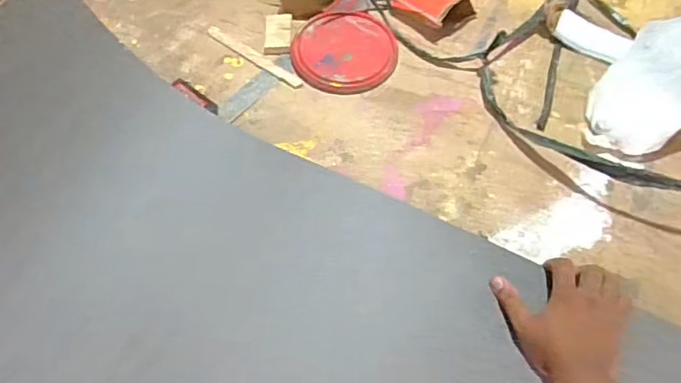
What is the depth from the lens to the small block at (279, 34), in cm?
86.9
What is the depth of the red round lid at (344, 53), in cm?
83.9
